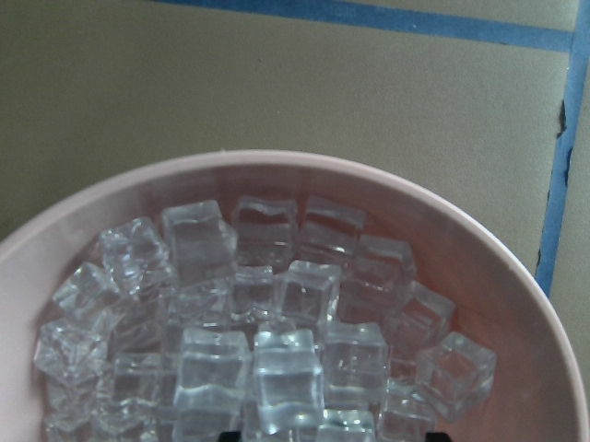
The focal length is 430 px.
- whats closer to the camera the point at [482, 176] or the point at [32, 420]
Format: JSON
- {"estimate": "point at [32, 420]"}
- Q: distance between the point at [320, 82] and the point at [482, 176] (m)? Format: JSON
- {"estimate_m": 0.095}
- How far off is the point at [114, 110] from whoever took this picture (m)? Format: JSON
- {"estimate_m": 0.196}
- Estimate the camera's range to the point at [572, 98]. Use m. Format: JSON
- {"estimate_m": 0.217}
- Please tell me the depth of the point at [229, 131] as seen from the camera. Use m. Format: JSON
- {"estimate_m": 0.202}
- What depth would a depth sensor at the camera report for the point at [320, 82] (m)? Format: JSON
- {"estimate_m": 0.203}
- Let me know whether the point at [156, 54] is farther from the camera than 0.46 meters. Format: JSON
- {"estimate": false}
